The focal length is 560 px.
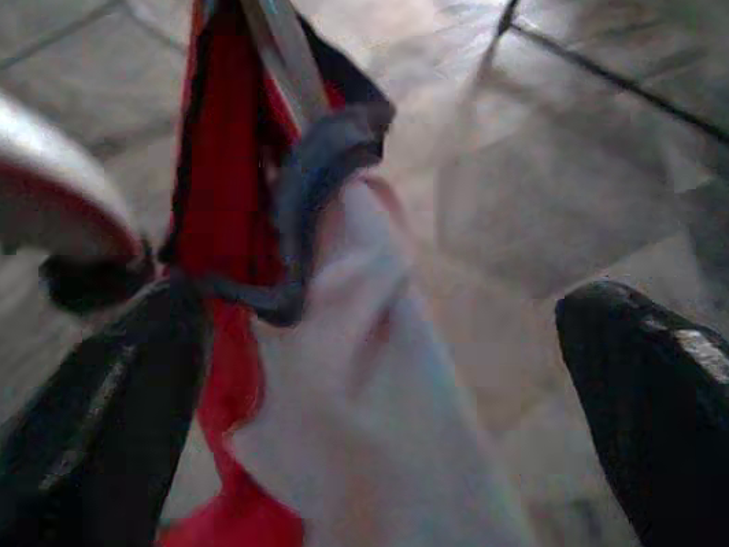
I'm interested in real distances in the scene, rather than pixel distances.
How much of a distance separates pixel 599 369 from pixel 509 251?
31.95 inches

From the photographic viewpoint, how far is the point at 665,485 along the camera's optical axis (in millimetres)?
74

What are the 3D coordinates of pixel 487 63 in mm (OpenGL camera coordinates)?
(233, 400, -1062)

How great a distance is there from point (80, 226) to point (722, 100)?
1.115 metres

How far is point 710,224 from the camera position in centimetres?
92.3

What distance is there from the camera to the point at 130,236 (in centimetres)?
42.2

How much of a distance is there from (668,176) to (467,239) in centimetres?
37.8

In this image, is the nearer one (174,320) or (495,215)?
(174,320)

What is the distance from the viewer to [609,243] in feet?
2.937

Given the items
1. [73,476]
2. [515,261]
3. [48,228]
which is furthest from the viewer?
[515,261]

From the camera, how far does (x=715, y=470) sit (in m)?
0.065

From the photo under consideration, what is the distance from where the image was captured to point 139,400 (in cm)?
6.9

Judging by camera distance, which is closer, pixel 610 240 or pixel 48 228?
pixel 48 228

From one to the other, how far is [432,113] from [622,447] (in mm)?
969

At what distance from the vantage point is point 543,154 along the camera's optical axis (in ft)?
3.163

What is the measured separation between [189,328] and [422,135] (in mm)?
925

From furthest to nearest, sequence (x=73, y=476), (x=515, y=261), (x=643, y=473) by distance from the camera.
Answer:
(x=515, y=261), (x=643, y=473), (x=73, y=476)

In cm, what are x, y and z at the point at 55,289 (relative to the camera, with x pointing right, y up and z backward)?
(-23.5, -1.3, -41.2)

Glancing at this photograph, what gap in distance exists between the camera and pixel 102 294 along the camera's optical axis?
0.432 m

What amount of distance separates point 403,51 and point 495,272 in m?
0.491

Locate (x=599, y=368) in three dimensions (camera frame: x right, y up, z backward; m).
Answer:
(0.037, -0.015, -0.089)

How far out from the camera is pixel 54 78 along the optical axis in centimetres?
97.5
